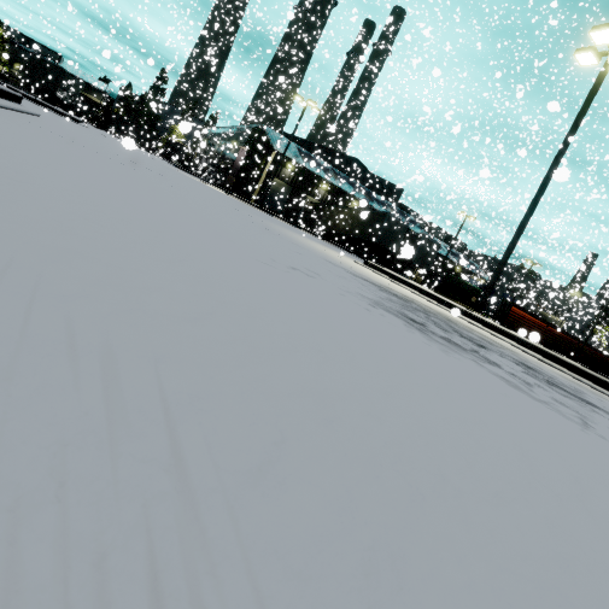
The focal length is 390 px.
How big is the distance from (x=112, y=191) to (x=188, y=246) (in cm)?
126

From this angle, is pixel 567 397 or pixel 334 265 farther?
pixel 334 265

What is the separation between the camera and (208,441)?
27.2 inches

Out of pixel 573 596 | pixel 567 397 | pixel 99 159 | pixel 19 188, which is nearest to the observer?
pixel 573 596

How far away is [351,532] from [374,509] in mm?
90

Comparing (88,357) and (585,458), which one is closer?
(88,357)

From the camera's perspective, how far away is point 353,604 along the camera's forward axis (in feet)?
1.66

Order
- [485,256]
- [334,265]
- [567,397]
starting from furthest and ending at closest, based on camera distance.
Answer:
1. [485,256]
2. [334,265]
3. [567,397]

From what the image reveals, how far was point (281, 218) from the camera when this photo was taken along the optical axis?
99.6 ft

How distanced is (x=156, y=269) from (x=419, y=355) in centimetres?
156

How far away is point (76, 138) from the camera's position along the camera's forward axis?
809 centimetres

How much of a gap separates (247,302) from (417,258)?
117ft

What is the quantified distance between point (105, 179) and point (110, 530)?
12.0 feet

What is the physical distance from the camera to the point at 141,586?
413mm

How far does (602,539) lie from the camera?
98 centimetres

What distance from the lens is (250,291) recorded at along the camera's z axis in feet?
6.15

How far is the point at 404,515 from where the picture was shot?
712 millimetres

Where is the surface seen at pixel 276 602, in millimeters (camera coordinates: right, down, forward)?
(-29, 340, 469)

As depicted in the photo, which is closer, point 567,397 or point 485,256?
point 567,397

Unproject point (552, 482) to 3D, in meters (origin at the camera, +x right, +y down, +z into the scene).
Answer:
(0.79, 0.56, 1.21)

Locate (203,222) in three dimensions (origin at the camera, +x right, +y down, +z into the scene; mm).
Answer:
(-960, -799, 3752)

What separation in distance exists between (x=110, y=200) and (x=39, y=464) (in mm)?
2402

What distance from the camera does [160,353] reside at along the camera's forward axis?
90cm
